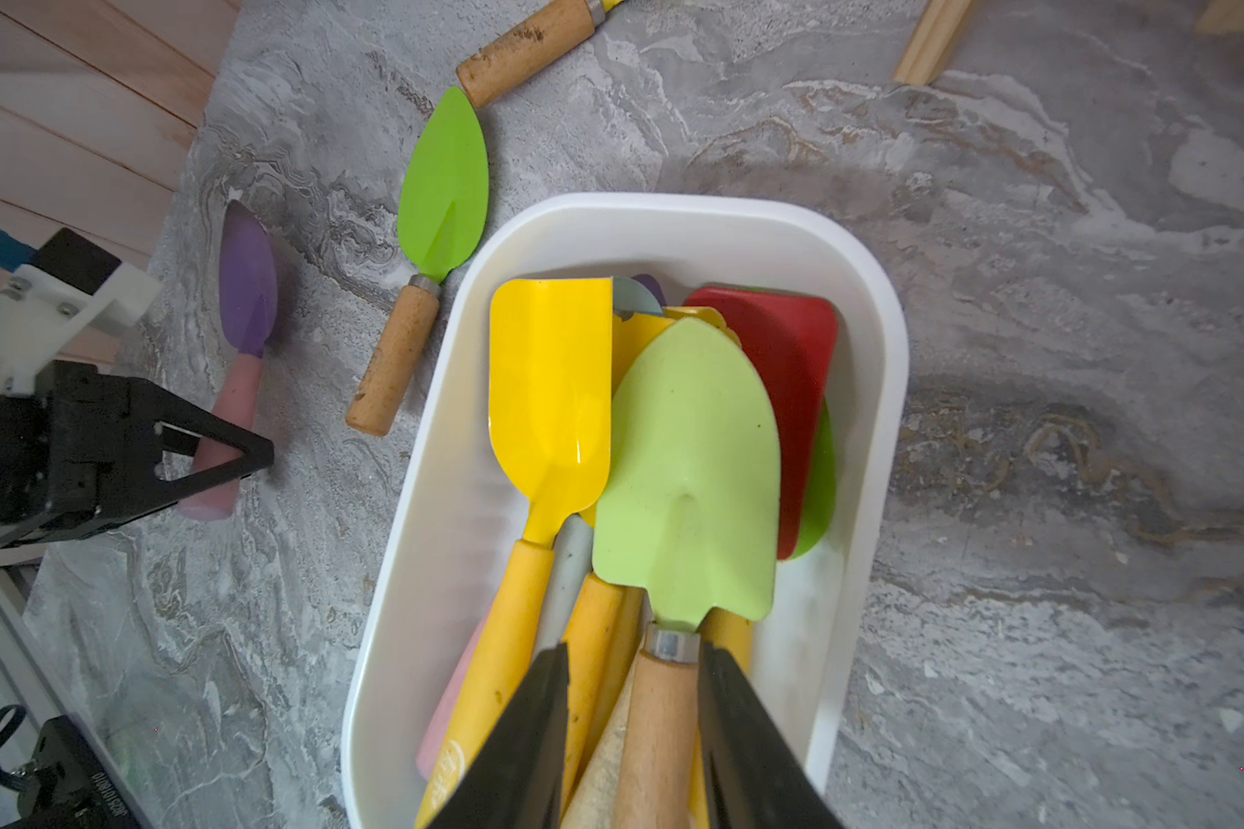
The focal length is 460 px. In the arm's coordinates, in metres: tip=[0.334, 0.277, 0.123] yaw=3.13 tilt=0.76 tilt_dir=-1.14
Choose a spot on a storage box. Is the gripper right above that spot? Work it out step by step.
Storage box: pixel (683, 207)
Going straight down, the gripper lands at: (714, 611)
Gap right in the picture ≈ -0.001 m
Gap up in the picture ≈ 0.125 m
Picture right, in the arm's axes = (cos(yaw), sin(yaw)) = (cos(3.13), sin(3.13)) = (-1.000, 0.012)
Picture up, in the arm's axes = (-sin(yaw), cos(yaw)) = (-0.012, -1.000)
Move = gap right × picture right + gap up × picture up = -0.001 × (-1.000, 0.012) + 0.125 × (-0.012, -1.000) = (-0.001, -0.125) m
New position = tip + move = (0.334, 0.277) + (-0.001, -0.125) = (0.333, 0.152) m
Distance to move = √((-0.001)² + (-0.125)²) = 0.125 m
Lined up (within 0.02 m)? 0.125 ≥ 0.02, so no
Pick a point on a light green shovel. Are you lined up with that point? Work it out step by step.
Light green shovel: pixel (690, 460)
Going straight down, the gripper lands at: (714, 611)
Gap right in the picture ≈ -0.007 m
Gap up in the picture ≈ 0.048 m
Picture right, in the arm's axes = (cos(yaw), sin(yaw)) = (cos(3.13), sin(3.13)) = (-1.000, 0.012)
Picture up, in the arm's axes = (-sin(yaw), cos(yaw)) = (-0.012, -1.000)
Move = gap right × picture right + gap up × picture up = -0.007 × (-1.000, 0.012) + 0.048 × (-0.012, -1.000) = (0.006, -0.048) m
New position = tip + move = (0.334, 0.277) + (0.006, -0.048) = (0.340, 0.229) m
Distance to move = √(0.006² + (-0.048)²) = 0.048 m
Lined up (within 0.02 m)? 0.048 ≥ 0.02, so no
